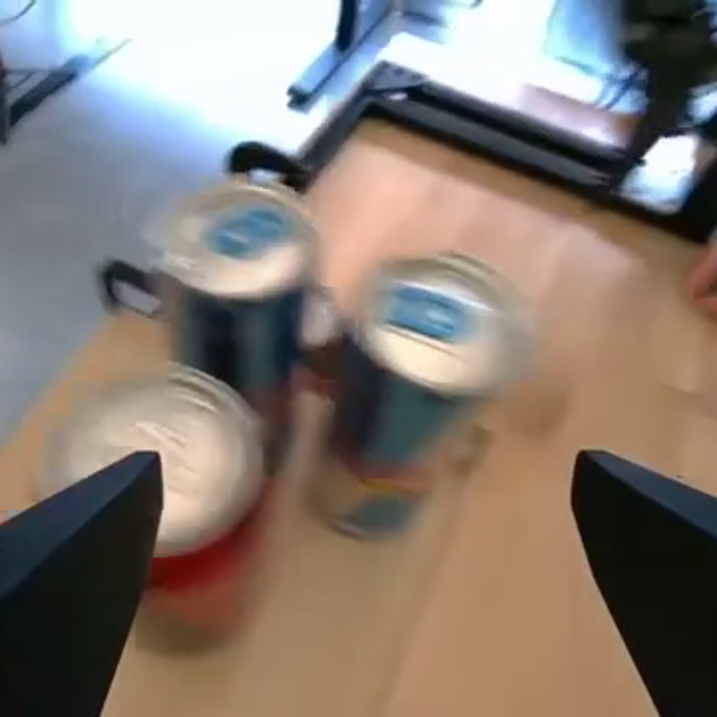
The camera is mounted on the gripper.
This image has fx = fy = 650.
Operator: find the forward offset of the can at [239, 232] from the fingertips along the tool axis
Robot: 0.10 m
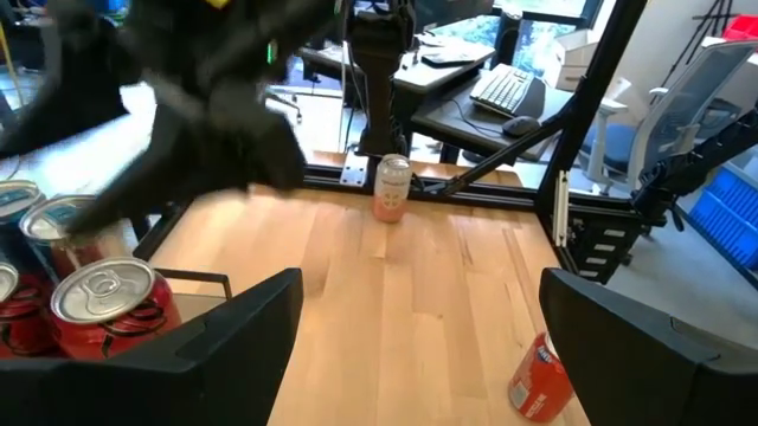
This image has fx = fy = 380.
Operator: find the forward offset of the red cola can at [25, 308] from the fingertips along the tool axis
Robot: 0.10 m
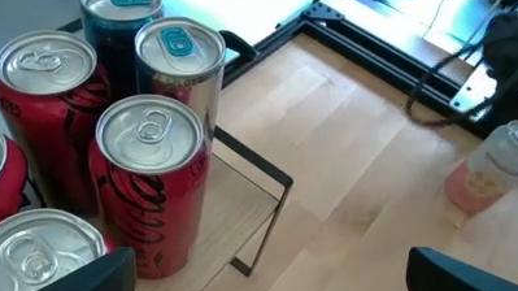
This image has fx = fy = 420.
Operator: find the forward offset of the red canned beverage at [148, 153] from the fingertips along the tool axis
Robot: 0.11 m
